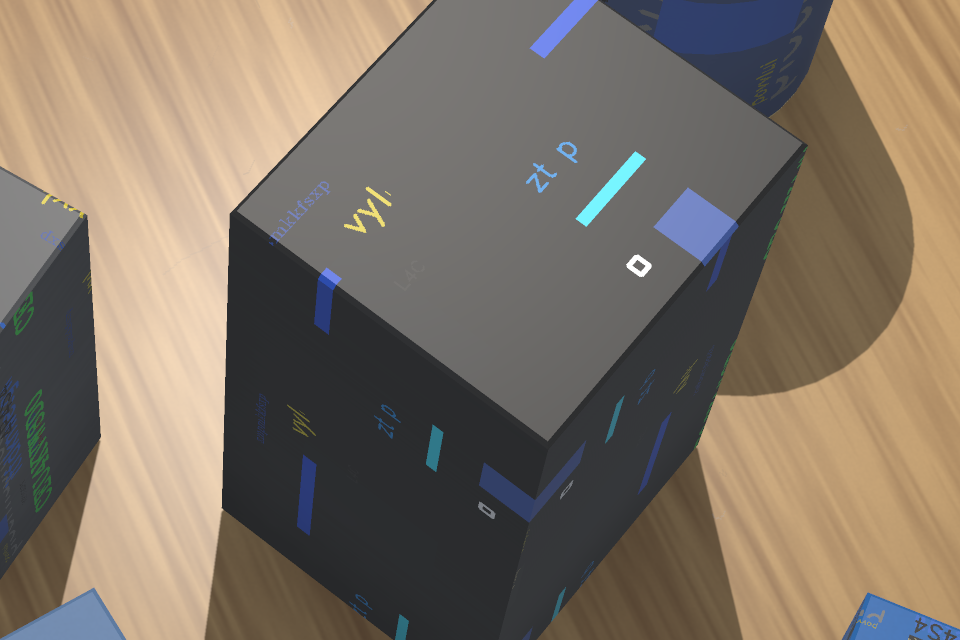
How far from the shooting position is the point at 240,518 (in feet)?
1.991

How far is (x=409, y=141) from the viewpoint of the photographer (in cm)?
50.7

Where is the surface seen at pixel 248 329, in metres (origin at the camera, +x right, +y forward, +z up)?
(-0.040, 0.530, -0.002)

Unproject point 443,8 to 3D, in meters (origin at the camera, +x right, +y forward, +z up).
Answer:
(-0.006, 0.518, 0.052)

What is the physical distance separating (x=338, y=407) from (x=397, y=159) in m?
0.049

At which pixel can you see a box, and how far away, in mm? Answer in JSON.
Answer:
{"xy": [490, 310], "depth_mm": 494}

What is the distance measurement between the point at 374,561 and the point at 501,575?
4.4cm

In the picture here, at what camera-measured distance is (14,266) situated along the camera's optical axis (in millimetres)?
523

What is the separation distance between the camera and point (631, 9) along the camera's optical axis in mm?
608

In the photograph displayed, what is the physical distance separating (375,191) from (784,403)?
6.16 inches

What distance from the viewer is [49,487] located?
59.8cm

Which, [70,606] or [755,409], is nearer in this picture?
[70,606]

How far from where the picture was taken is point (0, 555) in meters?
0.590

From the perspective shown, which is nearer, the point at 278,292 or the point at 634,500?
the point at 278,292

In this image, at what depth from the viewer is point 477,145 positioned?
0.507m

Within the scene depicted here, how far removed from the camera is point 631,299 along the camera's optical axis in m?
0.497

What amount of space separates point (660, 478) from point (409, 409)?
0.111m

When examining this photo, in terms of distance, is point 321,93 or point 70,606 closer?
point 70,606
